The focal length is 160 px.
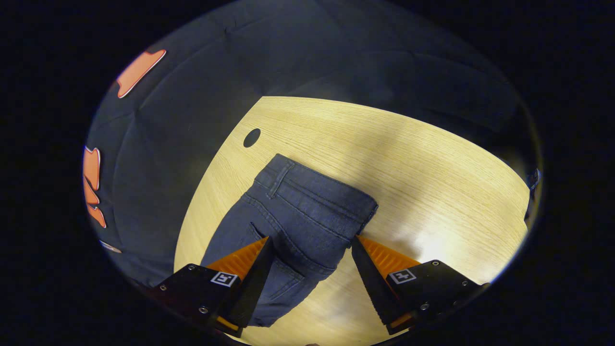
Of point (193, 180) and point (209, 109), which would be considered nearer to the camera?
point (209, 109)

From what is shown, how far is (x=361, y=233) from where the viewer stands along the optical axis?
0.153 metres

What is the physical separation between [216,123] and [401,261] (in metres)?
0.465

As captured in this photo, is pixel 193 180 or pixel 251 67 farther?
pixel 193 180

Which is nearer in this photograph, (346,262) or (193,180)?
(346,262)

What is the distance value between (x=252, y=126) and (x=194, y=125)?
0.160 metres

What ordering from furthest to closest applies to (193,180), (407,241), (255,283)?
(193,180) > (407,241) > (255,283)

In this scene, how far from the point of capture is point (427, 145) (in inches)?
6.01

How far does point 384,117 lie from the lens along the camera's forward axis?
7.88 inches

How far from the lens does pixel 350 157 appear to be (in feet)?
0.655

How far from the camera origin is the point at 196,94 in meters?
0.244

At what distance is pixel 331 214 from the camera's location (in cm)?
16.1

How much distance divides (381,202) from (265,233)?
5.76 inches

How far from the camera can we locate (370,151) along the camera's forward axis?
19.0cm

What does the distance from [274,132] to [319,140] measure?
4.62 inches

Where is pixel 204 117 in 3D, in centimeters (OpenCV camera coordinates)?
(-26.5, -17.1, 30.0)

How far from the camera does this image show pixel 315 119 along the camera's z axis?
10.39 inches

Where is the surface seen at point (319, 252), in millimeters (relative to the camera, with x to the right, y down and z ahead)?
(12, 90, 147)

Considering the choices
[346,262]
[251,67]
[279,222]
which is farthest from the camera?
[251,67]

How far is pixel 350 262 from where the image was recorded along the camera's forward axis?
0.145 meters

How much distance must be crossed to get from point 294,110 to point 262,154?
0.130 meters

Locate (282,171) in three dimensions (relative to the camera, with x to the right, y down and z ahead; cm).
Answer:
(-3.6, -0.8, 21.5)

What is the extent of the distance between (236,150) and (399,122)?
1.150 ft
